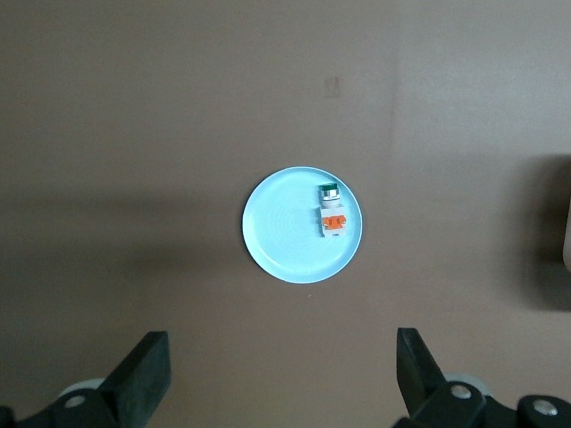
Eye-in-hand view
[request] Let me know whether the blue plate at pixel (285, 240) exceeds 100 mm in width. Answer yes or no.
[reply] Yes.
